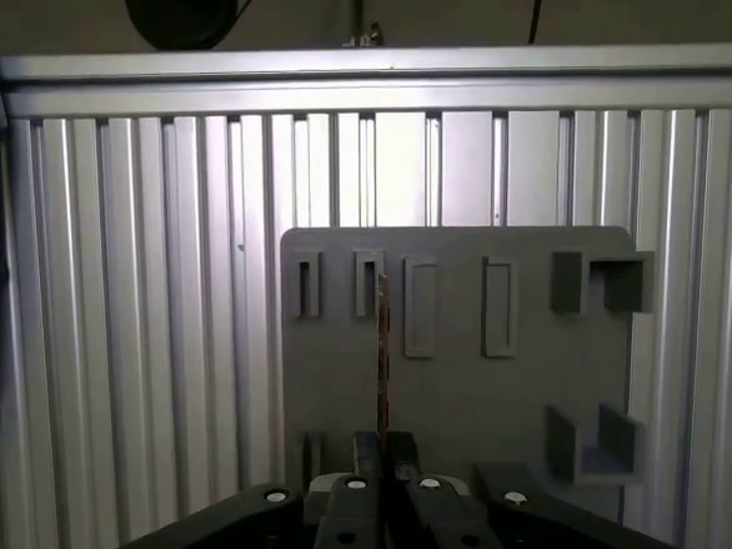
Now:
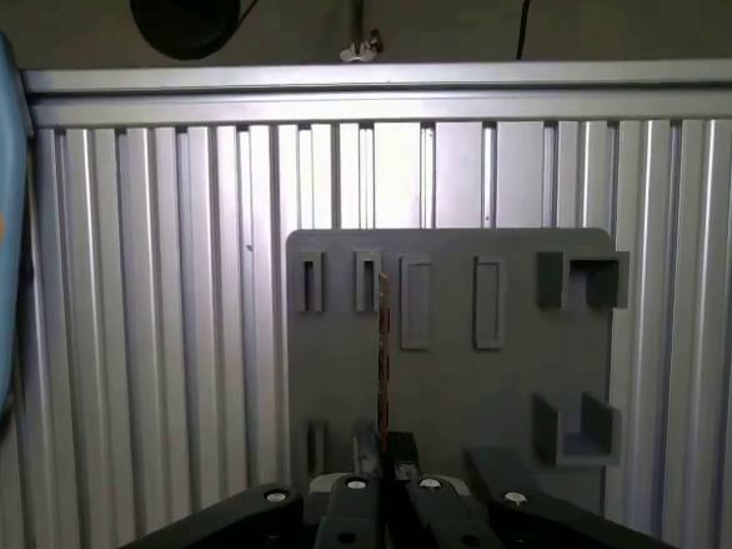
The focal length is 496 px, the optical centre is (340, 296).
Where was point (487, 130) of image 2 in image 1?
[498, 121]
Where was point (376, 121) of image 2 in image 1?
[378, 111]
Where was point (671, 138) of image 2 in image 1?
[696, 129]
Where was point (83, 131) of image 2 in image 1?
[61, 122]
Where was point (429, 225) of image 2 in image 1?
[434, 223]
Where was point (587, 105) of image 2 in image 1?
[606, 93]
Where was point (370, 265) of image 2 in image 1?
[371, 266]
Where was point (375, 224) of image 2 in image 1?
[376, 222]
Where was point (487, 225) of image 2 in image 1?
[497, 223]
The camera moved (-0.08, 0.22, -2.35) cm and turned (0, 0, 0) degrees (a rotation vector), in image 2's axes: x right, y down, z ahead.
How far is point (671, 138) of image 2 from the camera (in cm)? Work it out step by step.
In image 1: (696, 129)
Lens distortion: small
Without the rotation = (696, 129) rotated by (0, 0, 0) degrees = (696, 129)
Disparity in x = 696 - 671 = 25 px
Pixels from centre = 696 - 340 = 356 px
Depth = (focal length · move right - pixels from centre · move ahead) / disparity = (496 · (-0.08) - 356 · (-2.35)) / 25 = (-39.68 - (-836.6)) / 25 = 796.92 / 25 = 31.9 cm
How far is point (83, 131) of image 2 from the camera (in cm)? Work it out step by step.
In image 1: (61, 122)
Lens distortion: small
Without the rotation = (61, 122) rotated by (0, 0, 0) degrees = (61, 122)
Disparity in x = 61 - 83 = -22 px
Pixels from centre = 61 - 340 = -279 px
Depth = (focal length · move right - pixels from centre · move ahead) / disparity = (496 · (-0.08) - (-279) · (-2.35)) / (-22) = (-39.68 - 655.65) / (-22) = -695.33 / (-22) = 31.6 cm
